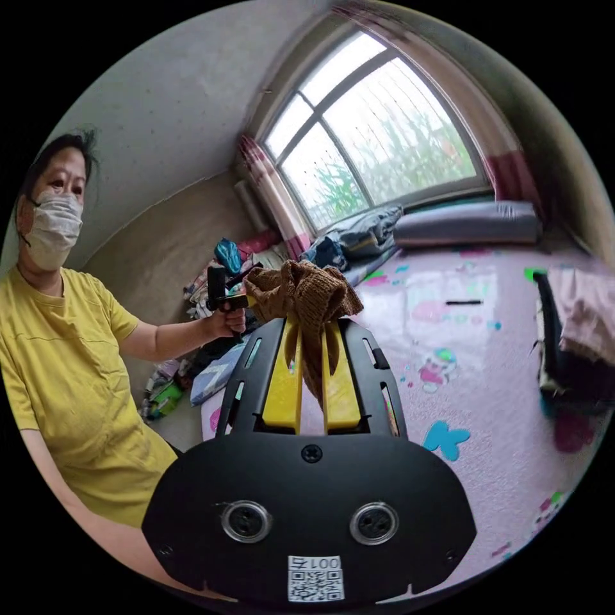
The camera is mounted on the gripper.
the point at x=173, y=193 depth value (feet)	7.7
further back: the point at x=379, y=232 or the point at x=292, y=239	point at x=292, y=239
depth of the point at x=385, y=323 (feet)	2.3
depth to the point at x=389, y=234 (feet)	4.1
